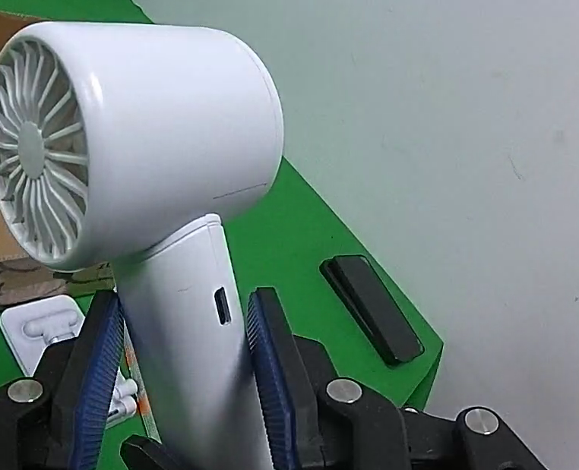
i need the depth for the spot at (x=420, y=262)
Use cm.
Looks like 77.6 cm.

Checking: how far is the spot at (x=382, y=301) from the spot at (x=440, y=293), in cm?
That's roughly 14.5 cm.

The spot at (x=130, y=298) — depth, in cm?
About 10.5 cm from the camera.

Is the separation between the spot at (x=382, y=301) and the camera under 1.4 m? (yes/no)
Yes

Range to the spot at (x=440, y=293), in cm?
76.2 cm or so.

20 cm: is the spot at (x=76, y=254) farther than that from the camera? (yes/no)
No

